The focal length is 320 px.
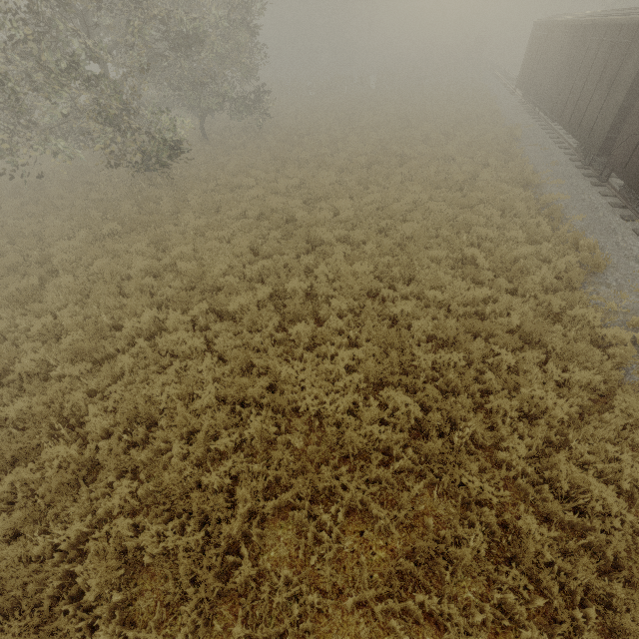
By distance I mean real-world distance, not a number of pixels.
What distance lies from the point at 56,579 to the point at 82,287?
292 inches

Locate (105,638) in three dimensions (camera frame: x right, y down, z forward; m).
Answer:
(-2.60, 3.88, 3.88)

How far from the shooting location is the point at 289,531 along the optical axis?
4766 mm

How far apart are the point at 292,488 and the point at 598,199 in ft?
46.4

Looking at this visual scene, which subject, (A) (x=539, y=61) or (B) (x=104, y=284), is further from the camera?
(A) (x=539, y=61)

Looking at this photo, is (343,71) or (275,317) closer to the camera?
(275,317)

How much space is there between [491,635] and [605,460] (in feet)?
10.5

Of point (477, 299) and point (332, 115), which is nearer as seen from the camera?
point (477, 299)

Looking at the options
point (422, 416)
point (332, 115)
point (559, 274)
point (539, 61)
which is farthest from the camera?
point (332, 115)

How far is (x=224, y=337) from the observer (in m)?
7.47

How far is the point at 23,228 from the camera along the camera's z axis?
13.0 metres

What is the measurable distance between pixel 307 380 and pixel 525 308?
18.4 feet

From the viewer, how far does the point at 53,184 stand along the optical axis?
1688cm

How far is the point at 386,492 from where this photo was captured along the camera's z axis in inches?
205

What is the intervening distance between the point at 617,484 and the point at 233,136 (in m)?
25.1

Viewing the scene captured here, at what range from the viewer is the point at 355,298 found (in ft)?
27.7

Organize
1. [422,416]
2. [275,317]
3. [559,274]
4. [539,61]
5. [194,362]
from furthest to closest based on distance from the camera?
[539,61]
[559,274]
[275,317]
[194,362]
[422,416]

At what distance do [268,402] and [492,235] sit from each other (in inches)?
351

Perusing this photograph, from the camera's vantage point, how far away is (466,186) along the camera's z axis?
46.1 ft

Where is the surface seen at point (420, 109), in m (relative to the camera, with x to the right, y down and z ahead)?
(8.58, -17.80, 27.06)

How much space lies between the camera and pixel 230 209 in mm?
13047

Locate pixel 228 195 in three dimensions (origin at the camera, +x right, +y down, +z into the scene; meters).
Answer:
(-4.06, -5.53, 14.20)
